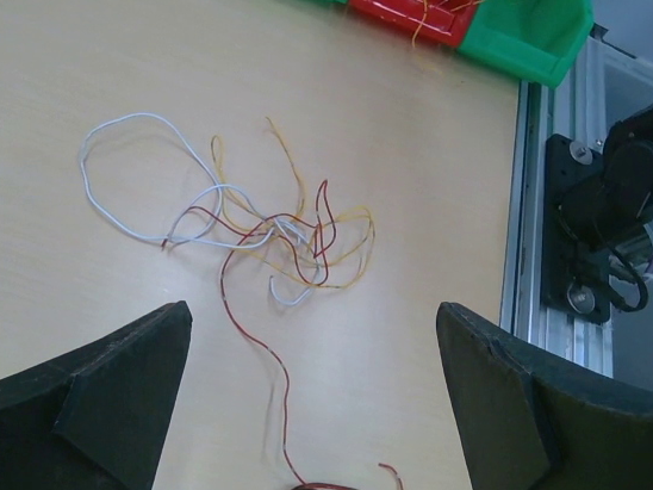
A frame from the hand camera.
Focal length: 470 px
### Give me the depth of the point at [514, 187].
Roughly 46 cm.

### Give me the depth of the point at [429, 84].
Roughly 48 cm.

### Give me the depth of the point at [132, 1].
Roughly 40 cm.

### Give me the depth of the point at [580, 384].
Roughly 8 cm.

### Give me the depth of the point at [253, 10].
Roughly 44 cm.

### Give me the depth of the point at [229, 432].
Roughly 30 cm.

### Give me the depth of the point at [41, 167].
The point at [41, 167] sits about 33 cm away.

